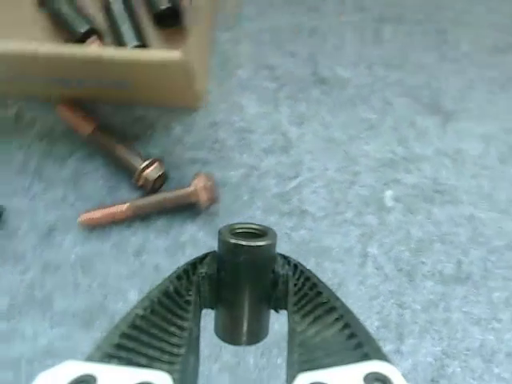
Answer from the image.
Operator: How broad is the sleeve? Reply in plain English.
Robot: 1.6 centimetres wide.
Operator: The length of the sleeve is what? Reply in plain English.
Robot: I'd guess 3.7 centimetres.
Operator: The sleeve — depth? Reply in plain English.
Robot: That's 10.7 centimetres.
